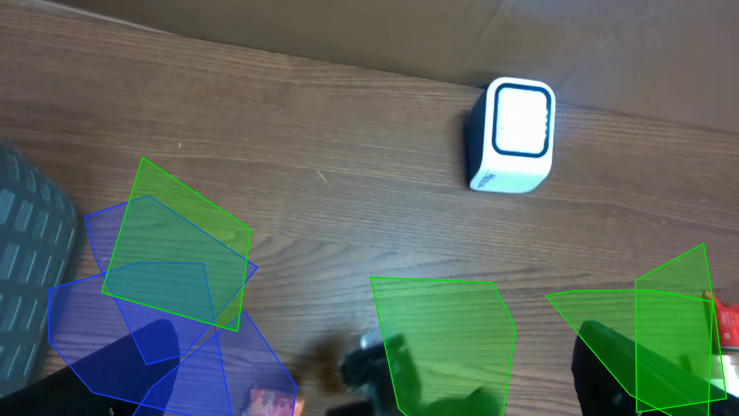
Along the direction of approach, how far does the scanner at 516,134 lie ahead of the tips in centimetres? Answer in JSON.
{"result_cm": 36.7}
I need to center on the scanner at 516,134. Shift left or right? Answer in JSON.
{"result": "right"}
